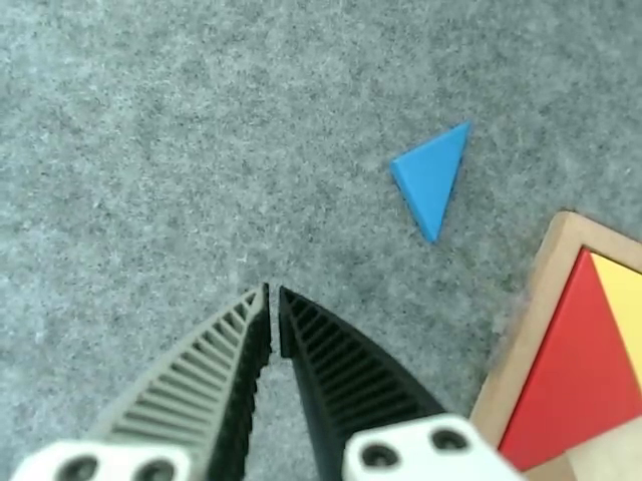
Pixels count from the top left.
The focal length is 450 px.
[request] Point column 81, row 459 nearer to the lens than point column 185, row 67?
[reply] Yep.
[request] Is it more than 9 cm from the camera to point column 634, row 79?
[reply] Yep.
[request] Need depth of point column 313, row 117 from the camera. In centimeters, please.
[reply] Around 17.7 cm.
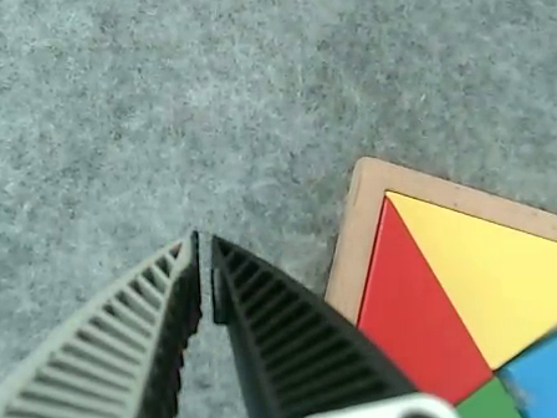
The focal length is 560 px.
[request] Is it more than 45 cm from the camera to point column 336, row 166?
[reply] Nope.
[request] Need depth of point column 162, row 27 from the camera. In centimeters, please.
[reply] Around 20.0 cm.
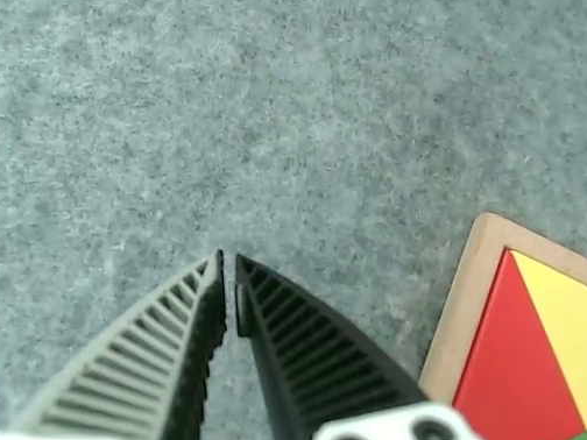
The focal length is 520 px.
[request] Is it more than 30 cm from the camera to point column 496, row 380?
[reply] Nope.
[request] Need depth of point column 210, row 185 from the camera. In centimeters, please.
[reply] Around 18.9 cm.
